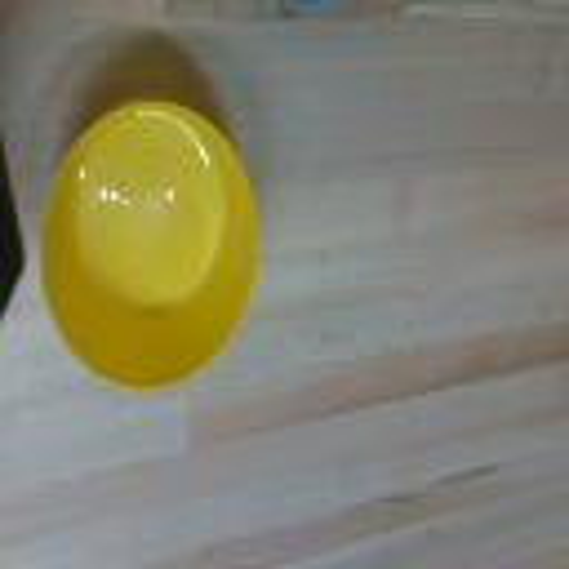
Operator: From the camera, how far is the spot at pixel (2,371) in m?
Robot: about 0.37 metres
Operator: Range to the spot at pixel (100,277) in m?
Robot: about 0.36 metres
Operator: What depth does the camera see the spot at pixel (184,286) at in m?
Robot: about 0.38 metres
Operator: Please report the distance between the lens and the spot at pixel (157,286). I need it in m.
Robot: about 0.38 metres
